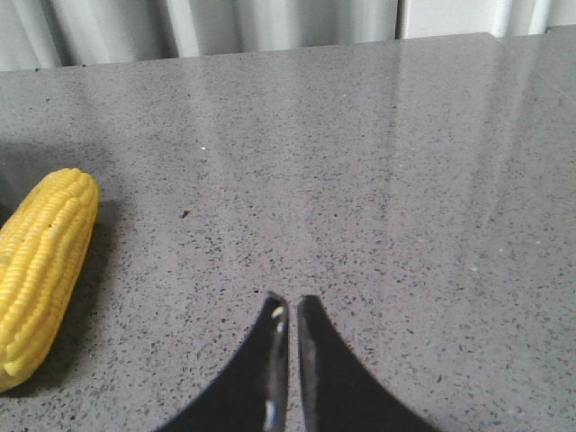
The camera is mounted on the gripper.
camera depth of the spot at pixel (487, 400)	20.6 centimeters
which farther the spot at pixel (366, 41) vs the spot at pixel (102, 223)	The spot at pixel (366, 41)
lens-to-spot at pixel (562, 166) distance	35.3 centimeters
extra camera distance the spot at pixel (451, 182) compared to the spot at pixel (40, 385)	11.8 centimeters
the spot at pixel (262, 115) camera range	45.5 centimeters
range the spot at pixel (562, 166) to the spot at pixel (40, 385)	38.5 centimeters
